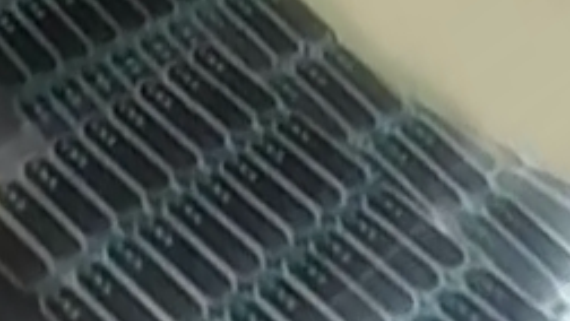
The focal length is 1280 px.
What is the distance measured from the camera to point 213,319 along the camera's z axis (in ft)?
1.305

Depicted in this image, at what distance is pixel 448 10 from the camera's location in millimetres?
622

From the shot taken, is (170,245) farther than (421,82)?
No

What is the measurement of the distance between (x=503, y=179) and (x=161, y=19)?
0.136m

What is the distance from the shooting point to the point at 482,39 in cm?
61.6

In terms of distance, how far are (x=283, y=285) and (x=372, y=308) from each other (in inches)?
1.11

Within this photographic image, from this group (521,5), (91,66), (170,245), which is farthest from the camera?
(521,5)

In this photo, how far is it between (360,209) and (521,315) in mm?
61

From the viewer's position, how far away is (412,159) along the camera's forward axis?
45.0cm

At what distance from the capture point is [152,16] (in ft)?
1.554

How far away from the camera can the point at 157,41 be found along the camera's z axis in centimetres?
46.6

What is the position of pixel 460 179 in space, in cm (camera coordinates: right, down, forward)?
(5.9, 0.6, 44.7)

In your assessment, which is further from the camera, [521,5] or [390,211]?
[521,5]

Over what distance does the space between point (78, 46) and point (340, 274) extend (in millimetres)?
129

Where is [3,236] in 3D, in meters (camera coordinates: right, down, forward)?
(-0.090, 0.024, 0.404)

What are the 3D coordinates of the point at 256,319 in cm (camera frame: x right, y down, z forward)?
(-0.9, 4.9, 40.1)

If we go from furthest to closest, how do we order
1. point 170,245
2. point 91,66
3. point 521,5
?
point 521,5 → point 91,66 → point 170,245

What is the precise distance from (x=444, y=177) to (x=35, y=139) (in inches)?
5.52

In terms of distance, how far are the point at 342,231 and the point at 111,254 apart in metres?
0.076

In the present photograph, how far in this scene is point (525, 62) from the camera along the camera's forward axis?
1.989 feet

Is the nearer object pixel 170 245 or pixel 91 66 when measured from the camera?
pixel 170 245

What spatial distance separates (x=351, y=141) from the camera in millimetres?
452

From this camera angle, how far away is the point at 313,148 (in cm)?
44.6
